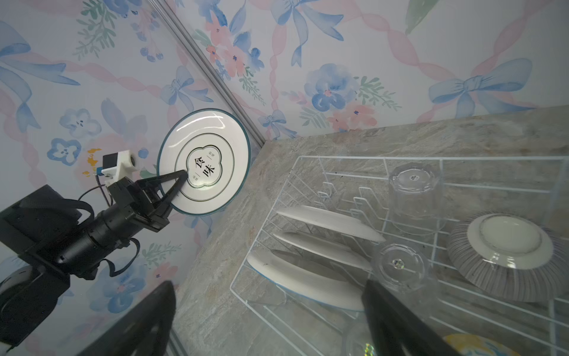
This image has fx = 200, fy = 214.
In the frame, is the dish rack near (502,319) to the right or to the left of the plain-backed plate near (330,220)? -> right
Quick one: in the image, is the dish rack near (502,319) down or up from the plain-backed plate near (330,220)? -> down
